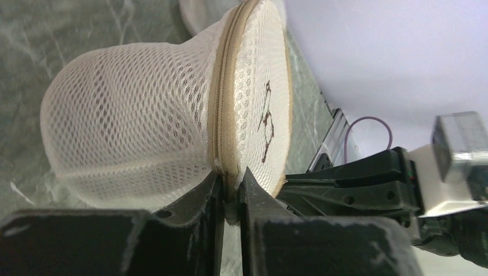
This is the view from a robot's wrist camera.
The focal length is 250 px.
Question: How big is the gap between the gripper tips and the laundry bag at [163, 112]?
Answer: Distance from the claw tips to the laundry bag at [163, 112] is estimated at 5.2 cm.

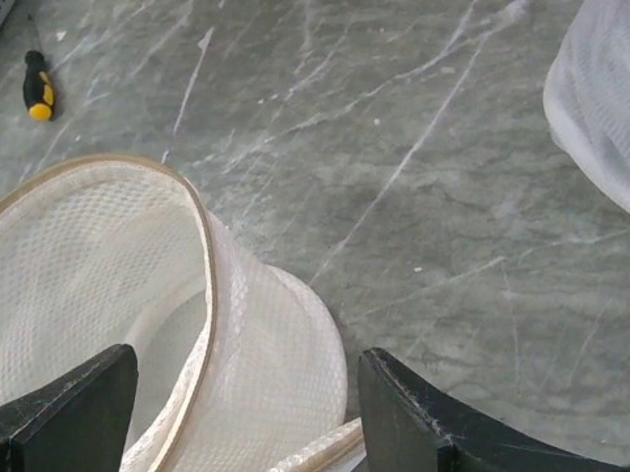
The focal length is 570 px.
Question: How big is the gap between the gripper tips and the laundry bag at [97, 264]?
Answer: Distance from the claw tips to the laundry bag at [97, 264] is estimated at 18.1 cm.

